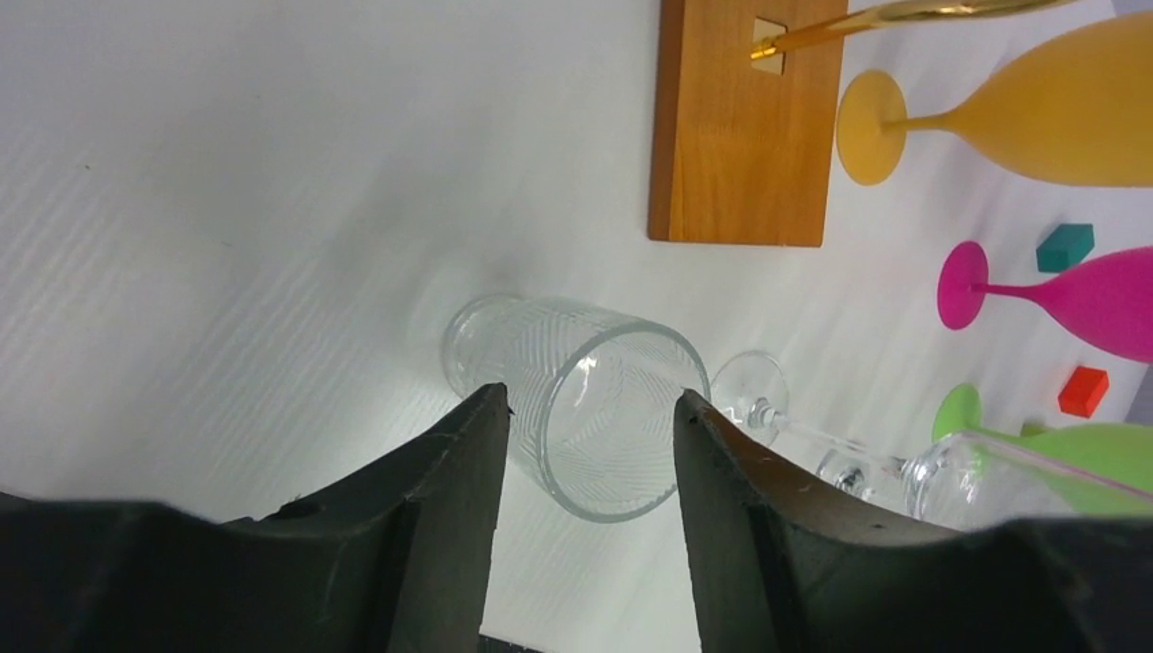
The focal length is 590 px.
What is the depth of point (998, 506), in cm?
24.9
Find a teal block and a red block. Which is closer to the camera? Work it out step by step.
Teal block: pixel (1066, 245), depth ≈ 53.0 cm
Red block: pixel (1082, 393), depth ≈ 61.6 cm
Compare the depths: 53.0 < 61.6
Closer: teal block
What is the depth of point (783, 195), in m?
0.335
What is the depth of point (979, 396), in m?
0.533
